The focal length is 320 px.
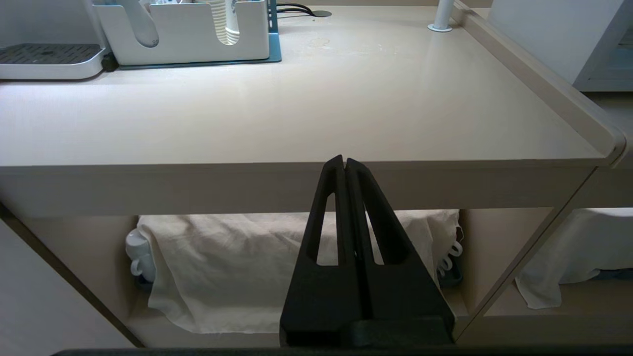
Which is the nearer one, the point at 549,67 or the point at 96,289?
the point at 549,67

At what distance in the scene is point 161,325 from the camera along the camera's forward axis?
2.432ft

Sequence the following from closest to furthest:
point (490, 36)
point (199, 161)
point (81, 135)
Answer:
point (199, 161)
point (81, 135)
point (490, 36)

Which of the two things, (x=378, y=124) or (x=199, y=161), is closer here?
(x=199, y=161)

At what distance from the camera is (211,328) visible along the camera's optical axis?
0.734m

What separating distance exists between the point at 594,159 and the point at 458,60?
31.0cm

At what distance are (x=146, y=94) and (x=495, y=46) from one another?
0.654m

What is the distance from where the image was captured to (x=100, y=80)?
546mm

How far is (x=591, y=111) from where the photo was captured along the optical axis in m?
0.434

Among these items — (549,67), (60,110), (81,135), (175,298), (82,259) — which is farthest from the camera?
(175,298)

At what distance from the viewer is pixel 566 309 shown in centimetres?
77.3

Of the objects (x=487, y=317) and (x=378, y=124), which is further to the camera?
(x=487, y=317)

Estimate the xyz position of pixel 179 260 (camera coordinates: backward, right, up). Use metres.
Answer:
(-0.711, -0.303, -0.174)

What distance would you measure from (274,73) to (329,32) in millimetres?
242

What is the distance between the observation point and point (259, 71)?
0.573m

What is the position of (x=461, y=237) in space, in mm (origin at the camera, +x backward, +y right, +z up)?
(-745, 337, -128)

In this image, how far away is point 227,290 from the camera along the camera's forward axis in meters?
0.750

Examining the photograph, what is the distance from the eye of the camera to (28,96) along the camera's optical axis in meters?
0.505

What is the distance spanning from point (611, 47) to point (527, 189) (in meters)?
0.237

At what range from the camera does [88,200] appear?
0.429 metres

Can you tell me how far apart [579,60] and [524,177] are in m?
0.220

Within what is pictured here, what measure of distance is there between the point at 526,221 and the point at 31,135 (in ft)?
2.490

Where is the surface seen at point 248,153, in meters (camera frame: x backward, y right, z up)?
(-0.403, -0.084, 0.036)
